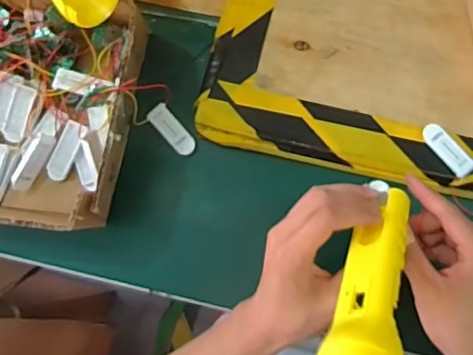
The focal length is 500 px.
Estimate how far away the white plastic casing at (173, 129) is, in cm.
50.3
